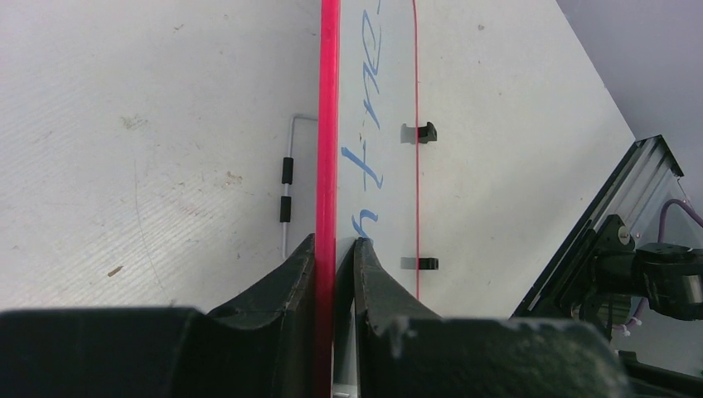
What depth would a depth sensor at the camera report for the spot at pixel [286, 80]? Tell me briefly. Answer: That's 37.7 centimeters.
Depth reading at the spot at pixel [627, 192]? Tell me briefly. Answer: 60.0 centimeters.
Where along the depth axis is the spot at pixel [101, 243], counting from the camera? Tell me briefly. Answer: 29.7 centimeters, roughly.
Need the farther of the spot at pixel [186, 86] and the spot at pixel [429, 235] from the camera. Tell me briefly. Answer: The spot at pixel [429, 235], by depth.
Distance, the spot at pixel [101, 243] to the spot at pixel [19, 84]? Tell me briefly. Answer: Just about 14.2 centimeters.
I'd like the distance from the camera to the spot at pixel [19, 84]. Tell me briefly. Answer: I'd say 28.5 centimeters.
